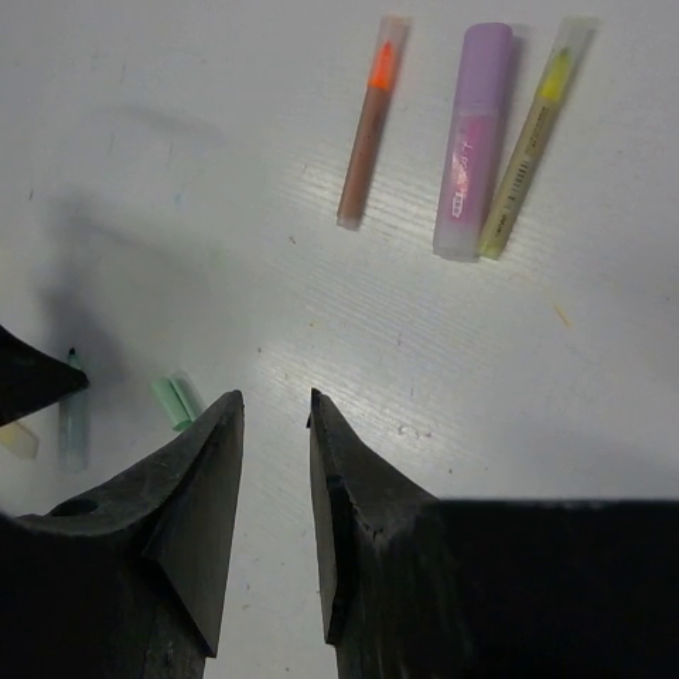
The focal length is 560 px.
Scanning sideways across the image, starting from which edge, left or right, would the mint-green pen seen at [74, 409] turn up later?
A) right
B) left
A)

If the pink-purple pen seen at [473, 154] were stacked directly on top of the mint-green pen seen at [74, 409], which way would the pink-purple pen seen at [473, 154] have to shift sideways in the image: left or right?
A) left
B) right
A)

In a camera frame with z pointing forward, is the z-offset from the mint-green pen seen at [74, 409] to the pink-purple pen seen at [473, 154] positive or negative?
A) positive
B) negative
B)

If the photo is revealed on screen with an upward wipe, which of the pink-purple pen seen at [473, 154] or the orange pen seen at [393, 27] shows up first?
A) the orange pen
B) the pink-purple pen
B)

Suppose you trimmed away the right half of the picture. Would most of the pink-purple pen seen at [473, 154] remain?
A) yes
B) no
B)

